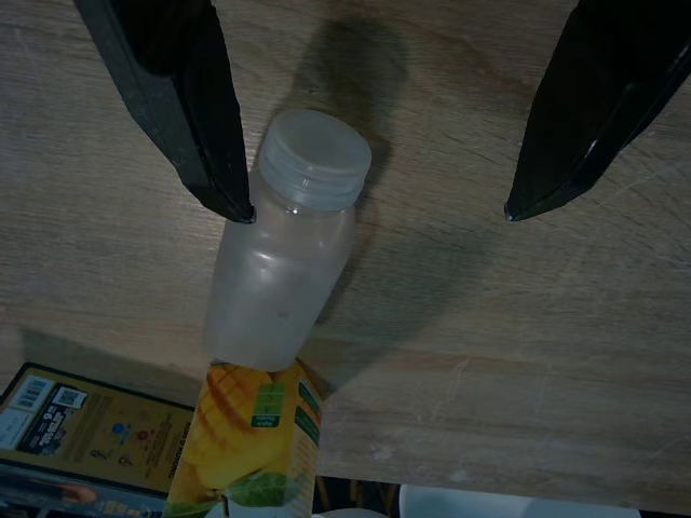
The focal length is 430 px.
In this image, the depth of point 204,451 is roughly 263 millimeters.
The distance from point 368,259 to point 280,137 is 96 millimeters.
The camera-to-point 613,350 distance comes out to 272 millimeters.
